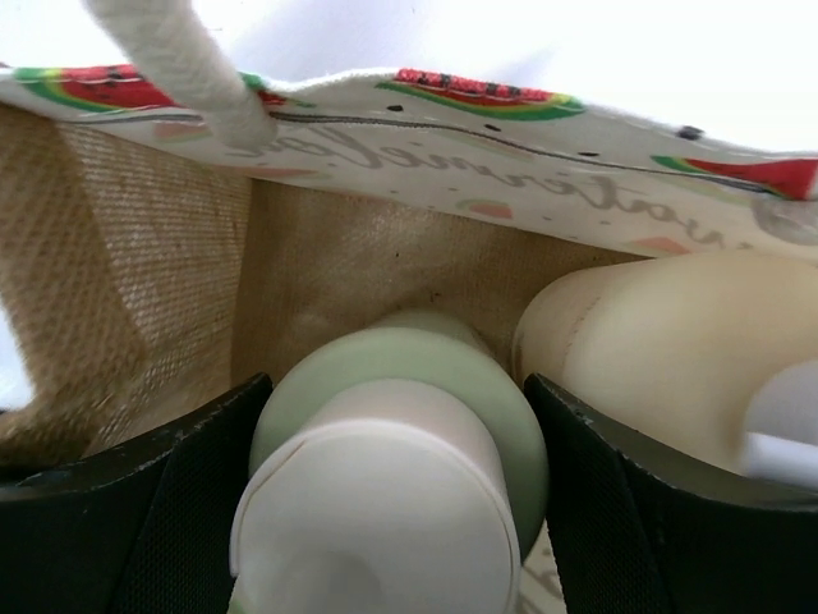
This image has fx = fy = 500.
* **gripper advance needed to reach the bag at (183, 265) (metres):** 0.02
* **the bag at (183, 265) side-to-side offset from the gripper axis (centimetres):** left: 6
